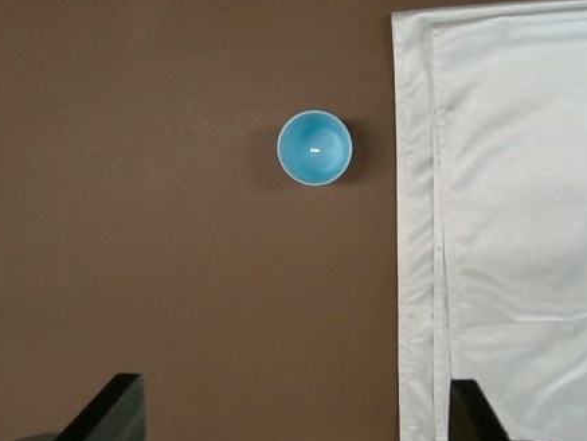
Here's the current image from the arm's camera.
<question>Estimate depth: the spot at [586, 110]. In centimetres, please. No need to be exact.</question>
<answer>56 centimeters.</answer>
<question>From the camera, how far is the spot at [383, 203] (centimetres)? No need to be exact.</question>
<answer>61 centimeters.</answer>
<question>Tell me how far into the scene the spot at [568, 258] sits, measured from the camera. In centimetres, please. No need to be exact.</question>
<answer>58 centimeters.</answer>
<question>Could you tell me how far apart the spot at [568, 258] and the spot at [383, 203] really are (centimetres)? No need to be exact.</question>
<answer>22 centimeters.</answer>
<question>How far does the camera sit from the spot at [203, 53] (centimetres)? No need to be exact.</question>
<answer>62 centimeters.</answer>
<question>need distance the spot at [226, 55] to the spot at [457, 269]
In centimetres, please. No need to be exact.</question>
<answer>37 centimeters.</answer>
